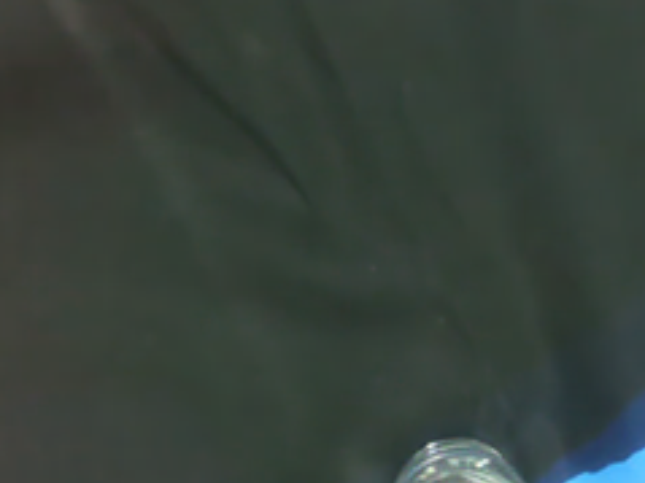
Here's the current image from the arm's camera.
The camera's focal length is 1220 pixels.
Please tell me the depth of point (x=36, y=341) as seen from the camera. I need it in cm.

~42.4 centimetres

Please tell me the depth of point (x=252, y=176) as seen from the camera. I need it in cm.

~41.8 centimetres

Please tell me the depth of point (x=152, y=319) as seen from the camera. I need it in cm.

~42.1 centimetres

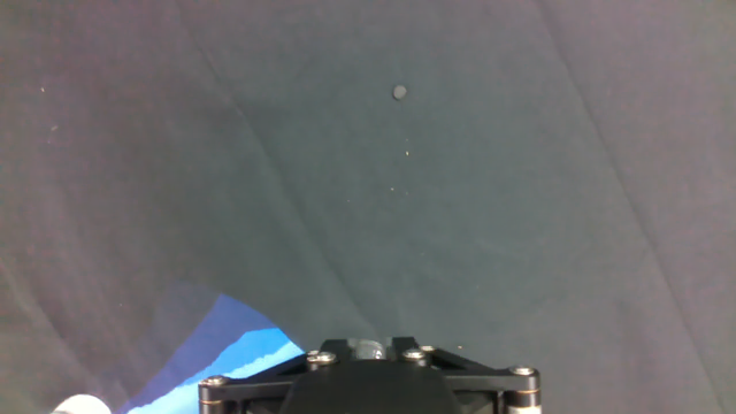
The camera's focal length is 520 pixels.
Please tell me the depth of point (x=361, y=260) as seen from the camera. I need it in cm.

~39.1 centimetres

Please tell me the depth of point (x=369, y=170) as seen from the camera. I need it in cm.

~37.6 centimetres

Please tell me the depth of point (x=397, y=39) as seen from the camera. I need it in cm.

~35.7 centimetres

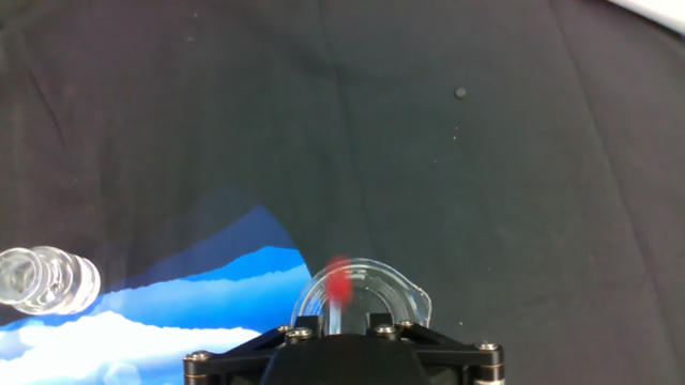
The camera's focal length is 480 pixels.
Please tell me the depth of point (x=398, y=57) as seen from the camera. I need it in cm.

~43.9 centimetres

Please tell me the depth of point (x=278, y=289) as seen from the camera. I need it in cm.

~38.5 centimetres

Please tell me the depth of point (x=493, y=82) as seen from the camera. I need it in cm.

~43.4 centimetres

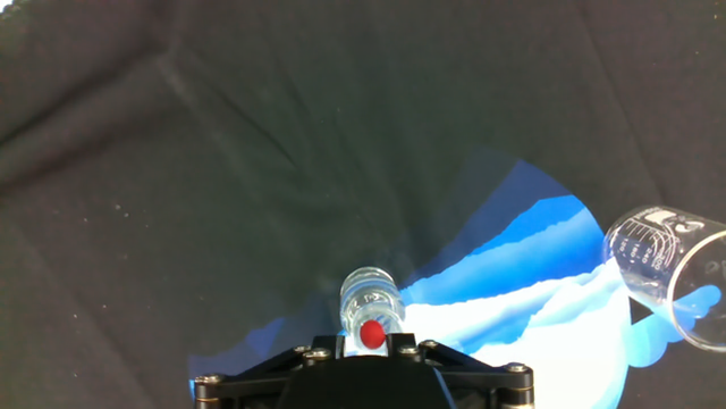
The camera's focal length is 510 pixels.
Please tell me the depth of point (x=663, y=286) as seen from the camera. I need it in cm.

~33.0 centimetres

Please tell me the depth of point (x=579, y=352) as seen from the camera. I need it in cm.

~43.2 centimetres

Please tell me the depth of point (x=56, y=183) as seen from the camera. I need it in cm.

~37.8 centimetres

